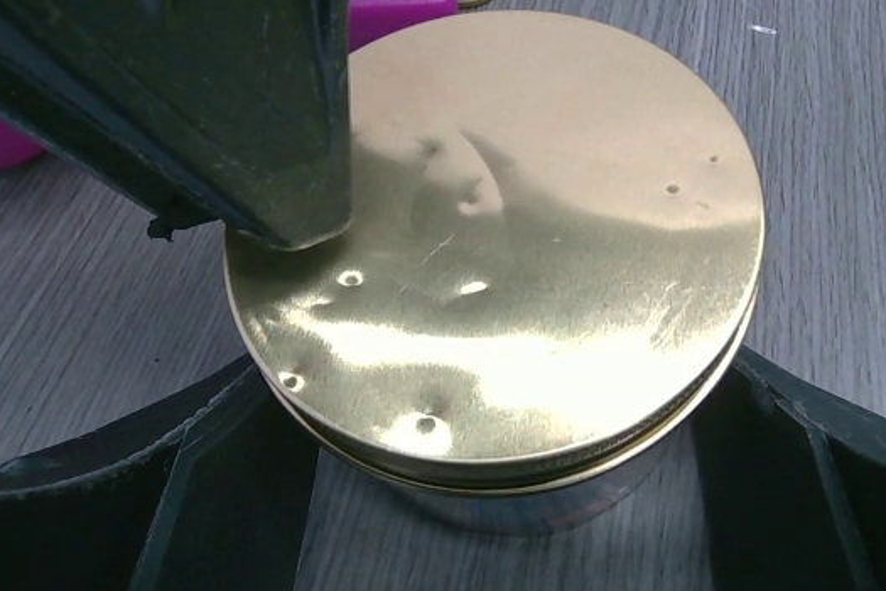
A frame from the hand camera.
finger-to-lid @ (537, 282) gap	6.1 cm
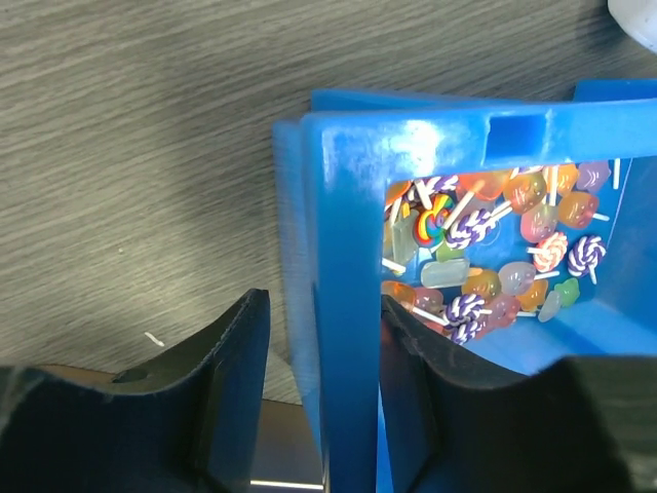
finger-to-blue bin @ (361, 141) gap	8.5 cm
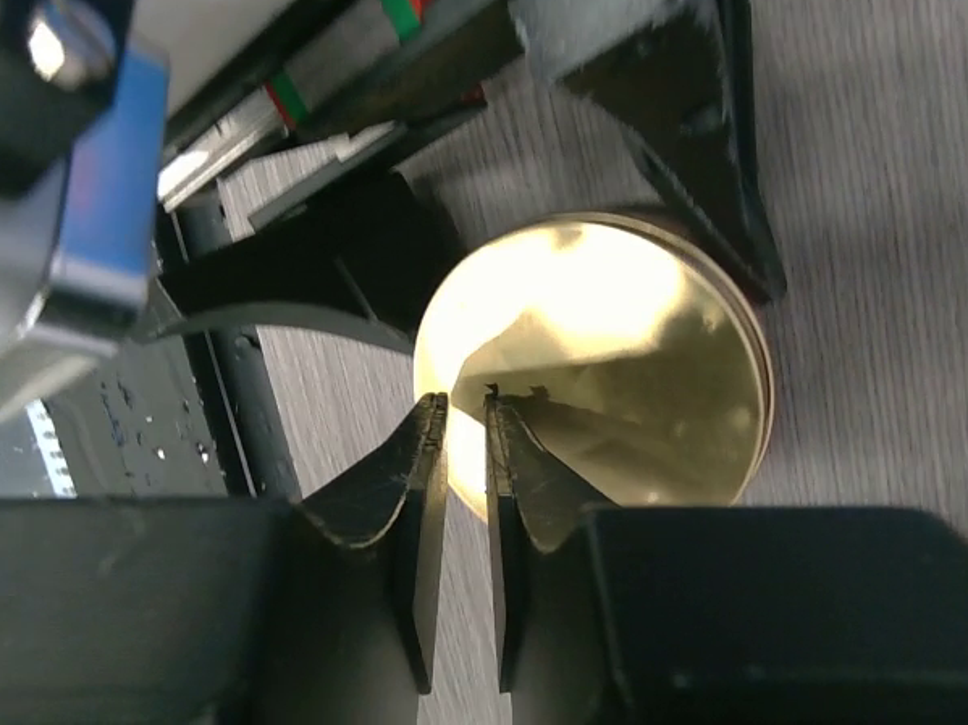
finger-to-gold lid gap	3.9 cm
